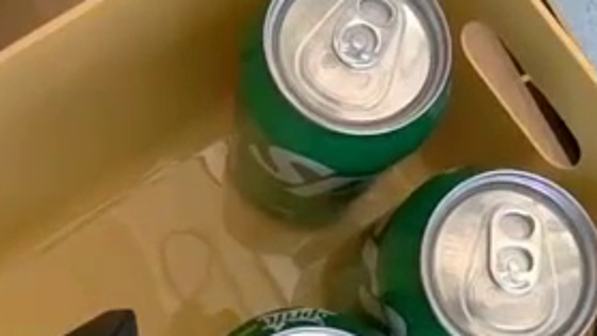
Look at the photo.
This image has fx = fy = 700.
For this image, determine the depth of the spot at pixel (225, 307). Answer in cm. Reply in plain English. Answer: 29.9 cm from the camera.
Which is further off, the spot at pixel (129, 176) or the spot at pixel (548, 97)? Reply in plain English. Answer: Looks like the spot at pixel (129, 176).
How distant is the spot at pixel (225, 307) from the spot at pixel (287, 195)? Answer in cm. Reply in plain English. Answer: Estimated: 7.2 cm.
In three-dimensional space, how far apart are the spot at pixel (491, 84) and the spot at pixel (595, 165)? Answer in cm. Reply in plain English. Answer: approx 4.9 cm
The spot at pixel (7, 182) — depth? Answer in cm. Reply in plain English. Answer: I'd estimate 24.9 cm.
camera to the spot at pixel (595, 165) distance pls
Answer in cm. Reply in plain English. Answer: Roughly 22.8 cm from the viewpoint.
How far is the spot at pixel (491, 84) from me, looking through this camera? Answer in cm. Reply in plain English. Answer: 25.4 cm or so.
